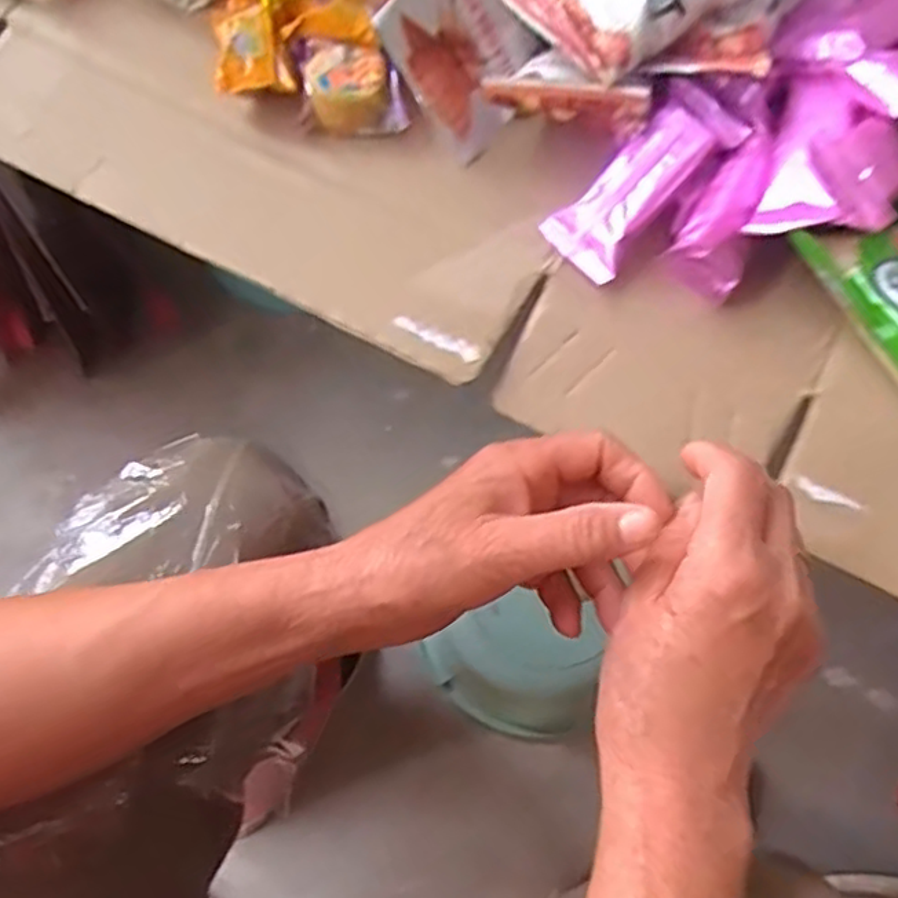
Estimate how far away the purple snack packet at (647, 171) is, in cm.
37.9
